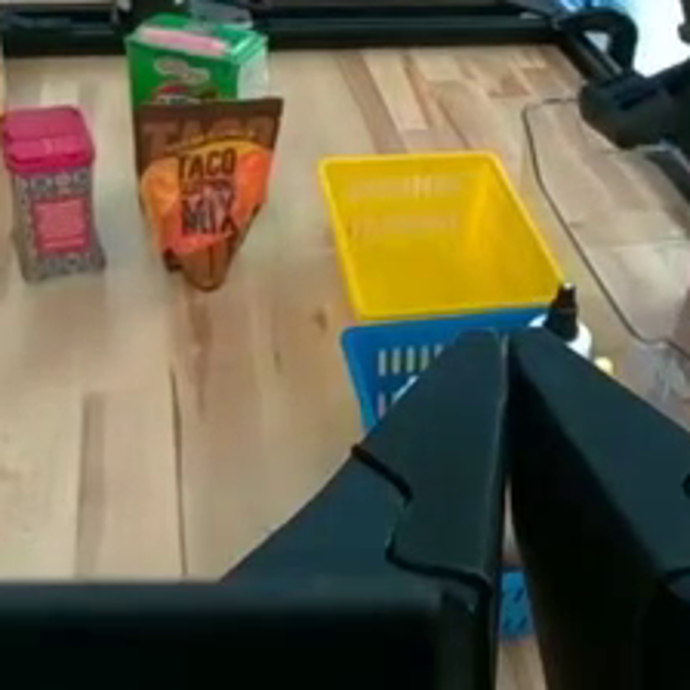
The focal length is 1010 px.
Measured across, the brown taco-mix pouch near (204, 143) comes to 6.8 cm.
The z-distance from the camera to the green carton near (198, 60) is 57.5 cm.
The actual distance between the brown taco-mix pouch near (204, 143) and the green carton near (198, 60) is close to 5.8 cm.
